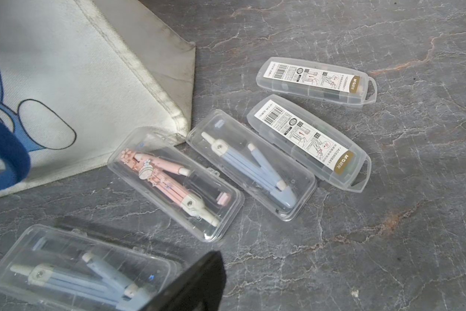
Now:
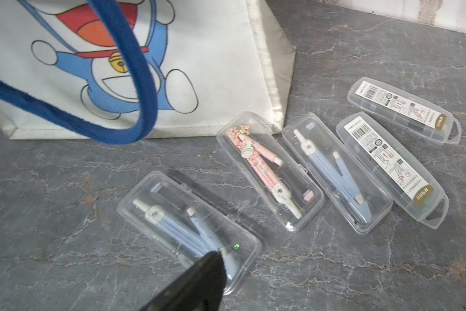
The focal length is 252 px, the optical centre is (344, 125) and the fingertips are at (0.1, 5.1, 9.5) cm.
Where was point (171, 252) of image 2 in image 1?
[66, 310]
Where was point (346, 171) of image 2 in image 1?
[264, 161]
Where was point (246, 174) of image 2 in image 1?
[149, 197]
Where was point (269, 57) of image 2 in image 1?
[137, 59]
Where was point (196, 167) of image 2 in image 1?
[92, 205]
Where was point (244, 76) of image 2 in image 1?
[116, 87]
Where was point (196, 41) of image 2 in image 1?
[37, 59]
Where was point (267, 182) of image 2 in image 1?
[174, 198]
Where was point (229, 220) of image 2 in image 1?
[136, 252]
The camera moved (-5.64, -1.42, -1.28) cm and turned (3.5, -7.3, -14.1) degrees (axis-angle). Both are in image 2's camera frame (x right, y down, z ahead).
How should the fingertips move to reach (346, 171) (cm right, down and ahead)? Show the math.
In image 1: (264, 161)
Lens distortion: small
With the camera's turn undone = (264, 161) rotated by (-3.5, 7.3, 14.1) degrees = (289, 159)
Disparity in x = 289 - 346 = -57 px
Pixels from centre = 289 - 344 = -55 px
Depth = (focal length * move right - pixels from centre * move ahead) / disparity = (252 * (-5.64) - (-55) * (-1.28)) / (-57) = (-1421.28 - 70.4) / (-57) = -1491.68 / (-57) = 26.2 cm
Right of the camera ~ 0.2 cm
Down from the camera ~ 4.5 cm
Offset = (right, down, depth) - fingertips = (0.2, 4.5, 26.2) - (0.1, 5.1, 9.5) = (0.1, -0.6, 16.7) cm
Between the fingers? no
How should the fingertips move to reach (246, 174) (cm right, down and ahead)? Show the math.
In image 1: (149, 197)
Lens distortion: small
With the camera's turn undone = (149, 197) rotated by (-3.5, 7.3, 14.1) degrees = (182, 164)
Disparity in x = 182 - 246 = -64 px
Pixels from centre = 182 - 344 = -162 px
Depth = (focal length * move right - pixels from centre * move ahead) / disparity = (252 * (-5.64) - (-162) * (-1.28)) / (-64) = (-1421.28 - 207.36) / (-64) = -1628.64 / (-64) = 25.4 cm
Right of the camera ~ -10.0 cm
Down from the camera ~ 4.7 cm
Offset = (right, down, depth) - fingertips = (-10.0, 4.7, 25.4) - (0.1, 5.1, 9.5) = (-10.1, -0.4, 15.9) cm
Between the fingers? no
